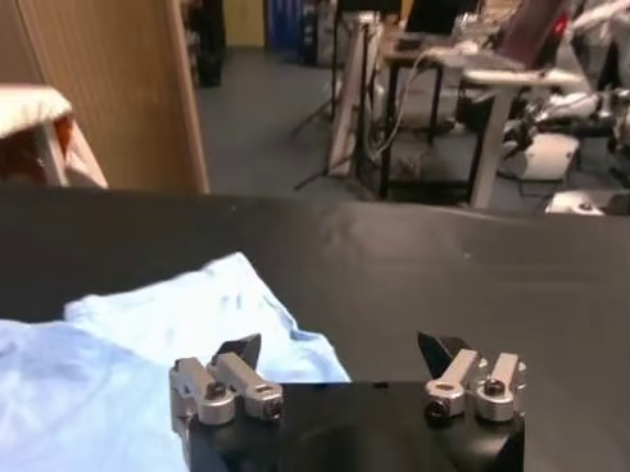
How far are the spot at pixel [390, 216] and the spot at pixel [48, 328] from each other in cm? 36.5 cm
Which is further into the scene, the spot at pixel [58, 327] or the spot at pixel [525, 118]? The spot at pixel [525, 118]
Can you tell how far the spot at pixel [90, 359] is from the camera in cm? 31.4 cm
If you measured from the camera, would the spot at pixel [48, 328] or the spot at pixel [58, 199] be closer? The spot at pixel [48, 328]
